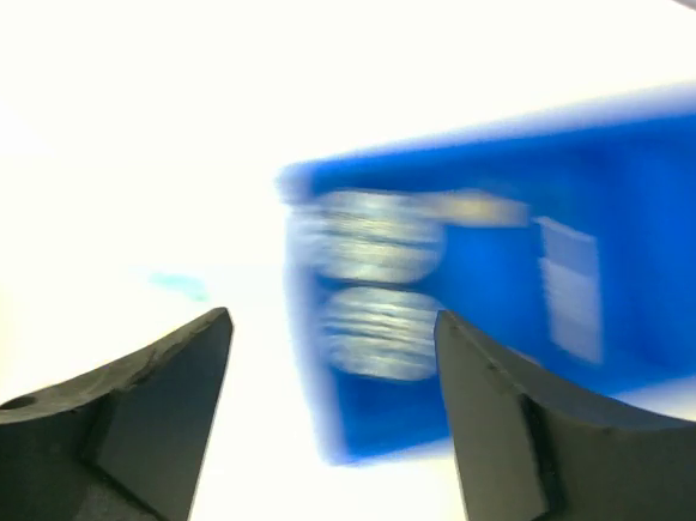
How far into the scene is the tan eraser at pixel (471, 207), counting from the camera (inches)? Answer in JSON.
=> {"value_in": 14.6}
What's the camera's distance to the tray at pixel (651, 180) (inches)? Answer in JSON.
=> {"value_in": 15.3}
Judging from the image, how far is the spot at (415, 176) from the tan eraser at pixel (471, 207) (inches)? Answer in JSON.
=> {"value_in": 2.8}
How far back from the lens is the spot at (113, 46) (inches)? Answer in JSON.
=> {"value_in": 14.7}
Is the spot at (46, 86) at a shallower depth than the spot at (430, 310)? Answer in JSON.
=> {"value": false}
Next: the spot at (415, 176) or the spot at (464, 308), which is closer to the camera? Answer in JSON.
=> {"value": "spot at (415, 176)"}
Determine whether the spot at (681, 47) is located at a distance greater than 27in from the camera. Answer in JSON.
=> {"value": false}
What's the camera's distance to the spot at (351, 472) (inches)? Answer in JSON.
=> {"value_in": 14.9}
